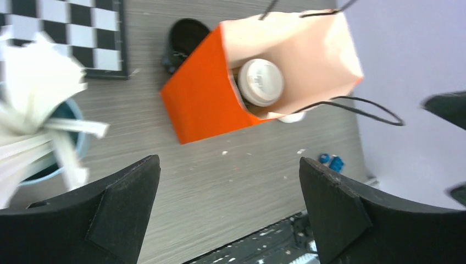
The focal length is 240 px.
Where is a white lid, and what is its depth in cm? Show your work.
Location: (259, 76)
Edges: (260, 59), (260, 106)
Apparent size = 106 − 59 = 47 px
Physical size ≈ 8.7 cm
Distance from the camera = focal length × physical size / apparent size = 240 × 8.7 / 47 = 44.4 cm
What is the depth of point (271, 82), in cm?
44.5
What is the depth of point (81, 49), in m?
0.384
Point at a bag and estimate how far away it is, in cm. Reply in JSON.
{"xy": [303, 40], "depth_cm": 40.2}
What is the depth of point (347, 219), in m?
0.088
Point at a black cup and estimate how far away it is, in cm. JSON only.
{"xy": [189, 31], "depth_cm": 42.8}
